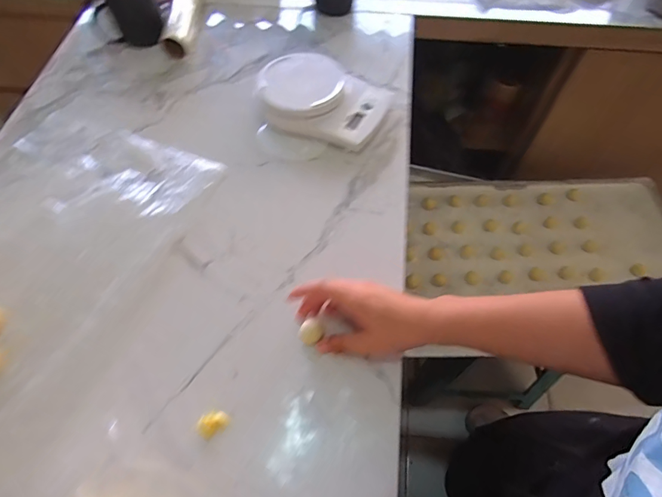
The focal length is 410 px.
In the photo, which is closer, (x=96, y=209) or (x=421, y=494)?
(x=96, y=209)

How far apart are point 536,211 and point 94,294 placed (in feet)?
2.797

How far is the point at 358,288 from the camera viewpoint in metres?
0.417

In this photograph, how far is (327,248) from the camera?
1.656 feet

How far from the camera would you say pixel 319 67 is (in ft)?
2.025

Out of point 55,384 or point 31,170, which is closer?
point 55,384

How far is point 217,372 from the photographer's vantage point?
0.432 meters

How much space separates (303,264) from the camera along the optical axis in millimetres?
491

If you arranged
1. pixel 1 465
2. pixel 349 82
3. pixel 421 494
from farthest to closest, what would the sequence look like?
pixel 421 494 > pixel 349 82 > pixel 1 465

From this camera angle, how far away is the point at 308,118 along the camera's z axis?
575 millimetres

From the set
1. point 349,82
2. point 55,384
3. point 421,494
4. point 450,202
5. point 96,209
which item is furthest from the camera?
point 421,494

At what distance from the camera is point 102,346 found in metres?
0.437

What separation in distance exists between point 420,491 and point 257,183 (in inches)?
36.04

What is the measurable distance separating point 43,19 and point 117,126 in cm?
45.0

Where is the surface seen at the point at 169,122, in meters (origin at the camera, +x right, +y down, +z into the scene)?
(-0.241, -0.189, 0.619)

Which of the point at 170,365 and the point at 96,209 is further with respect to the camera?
the point at 96,209

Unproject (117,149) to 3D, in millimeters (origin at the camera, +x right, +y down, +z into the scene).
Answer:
(-303, -140, 587)

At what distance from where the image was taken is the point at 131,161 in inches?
22.67

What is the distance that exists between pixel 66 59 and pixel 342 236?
1.807ft

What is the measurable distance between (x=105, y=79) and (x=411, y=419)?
1052 mm

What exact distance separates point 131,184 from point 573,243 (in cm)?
83.5

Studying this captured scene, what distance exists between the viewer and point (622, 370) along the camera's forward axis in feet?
1.052

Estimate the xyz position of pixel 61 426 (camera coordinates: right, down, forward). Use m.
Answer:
(-0.250, 0.165, 0.385)
